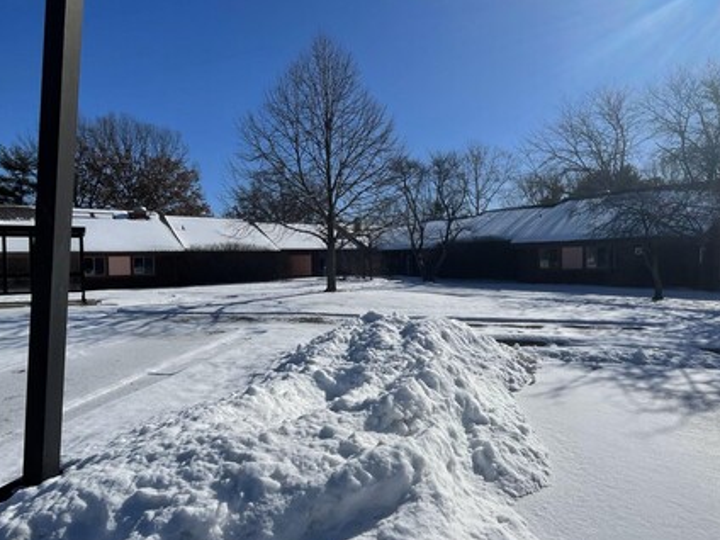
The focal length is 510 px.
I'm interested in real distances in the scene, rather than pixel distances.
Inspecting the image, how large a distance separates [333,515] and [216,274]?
3408 cm

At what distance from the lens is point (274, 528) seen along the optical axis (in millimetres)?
2859

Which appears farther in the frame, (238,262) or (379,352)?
(238,262)

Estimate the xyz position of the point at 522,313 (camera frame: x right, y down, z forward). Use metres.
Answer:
(4.83, 1.29, 14.80)

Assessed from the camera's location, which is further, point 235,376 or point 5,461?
point 235,376

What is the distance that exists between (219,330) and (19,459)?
864cm

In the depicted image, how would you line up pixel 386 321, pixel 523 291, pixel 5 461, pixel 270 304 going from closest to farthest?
pixel 5 461 < pixel 386 321 < pixel 270 304 < pixel 523 291

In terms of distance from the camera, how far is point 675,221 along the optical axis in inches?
755

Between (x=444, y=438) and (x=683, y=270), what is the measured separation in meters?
26.9

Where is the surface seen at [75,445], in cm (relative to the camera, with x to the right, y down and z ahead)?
(-266, 165, 493)

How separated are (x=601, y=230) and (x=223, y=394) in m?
22.6

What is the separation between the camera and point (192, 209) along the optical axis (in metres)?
51.1

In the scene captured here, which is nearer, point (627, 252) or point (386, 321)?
point (386, 321)

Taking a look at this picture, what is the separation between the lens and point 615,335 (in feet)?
33.5

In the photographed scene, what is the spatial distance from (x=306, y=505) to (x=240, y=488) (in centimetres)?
40

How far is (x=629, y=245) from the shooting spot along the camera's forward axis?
2685 centimetres

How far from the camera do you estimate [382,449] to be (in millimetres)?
3428

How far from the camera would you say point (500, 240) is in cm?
3395

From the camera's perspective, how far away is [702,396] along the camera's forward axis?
20.5 feet

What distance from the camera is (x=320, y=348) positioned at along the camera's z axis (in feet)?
22.1

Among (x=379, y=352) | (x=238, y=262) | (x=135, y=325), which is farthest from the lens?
(x=238, y=262)

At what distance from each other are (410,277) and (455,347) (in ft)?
108

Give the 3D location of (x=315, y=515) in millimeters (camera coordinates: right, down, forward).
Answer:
(-258, 1444, 3001)
